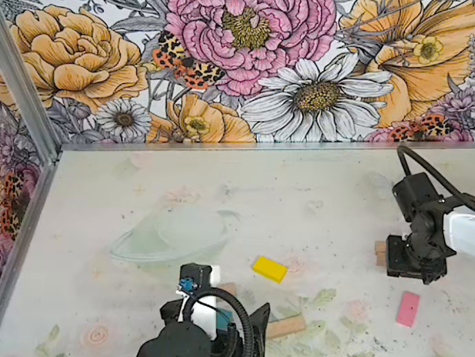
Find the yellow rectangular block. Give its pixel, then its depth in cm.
(263, 265), 102.7 cm
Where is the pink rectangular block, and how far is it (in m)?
(407, 311), 0.964 m
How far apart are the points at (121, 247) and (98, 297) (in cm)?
11.5
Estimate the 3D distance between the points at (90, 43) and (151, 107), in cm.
19.1
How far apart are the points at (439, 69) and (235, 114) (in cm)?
46.1
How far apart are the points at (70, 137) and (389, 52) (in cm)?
77.1
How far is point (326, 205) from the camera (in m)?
1.127
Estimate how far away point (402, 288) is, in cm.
100.1
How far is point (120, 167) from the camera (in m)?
1.220
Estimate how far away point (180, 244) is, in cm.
106.3
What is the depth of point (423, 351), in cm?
92.3
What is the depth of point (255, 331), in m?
0.649
